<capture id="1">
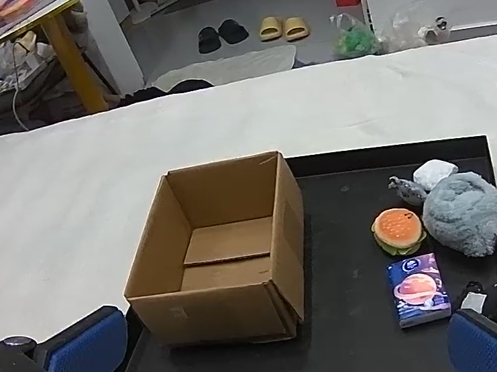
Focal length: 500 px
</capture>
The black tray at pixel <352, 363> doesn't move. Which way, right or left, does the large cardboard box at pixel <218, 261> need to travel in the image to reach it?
right

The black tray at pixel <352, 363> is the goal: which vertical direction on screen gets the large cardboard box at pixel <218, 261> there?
down

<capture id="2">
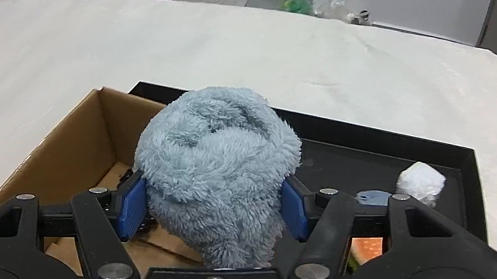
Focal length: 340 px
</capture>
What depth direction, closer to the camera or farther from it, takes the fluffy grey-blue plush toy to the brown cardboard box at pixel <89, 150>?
farther

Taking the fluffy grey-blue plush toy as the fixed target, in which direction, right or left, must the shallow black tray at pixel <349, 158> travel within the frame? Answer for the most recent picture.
left

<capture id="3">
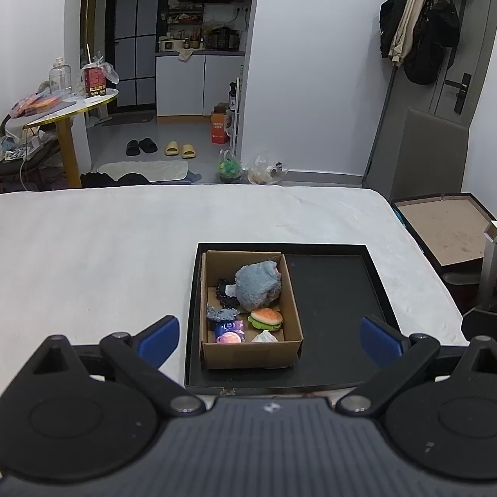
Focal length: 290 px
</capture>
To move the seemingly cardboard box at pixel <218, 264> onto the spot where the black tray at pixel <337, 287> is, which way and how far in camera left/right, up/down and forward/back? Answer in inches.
right 9.0 inches / down 2.0 inches / forward 2.9 inches

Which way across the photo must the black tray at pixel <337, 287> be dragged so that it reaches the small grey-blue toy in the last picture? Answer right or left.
left

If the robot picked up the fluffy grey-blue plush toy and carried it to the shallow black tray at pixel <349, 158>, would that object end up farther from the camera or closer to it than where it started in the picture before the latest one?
farther

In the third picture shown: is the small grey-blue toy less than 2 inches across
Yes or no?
no

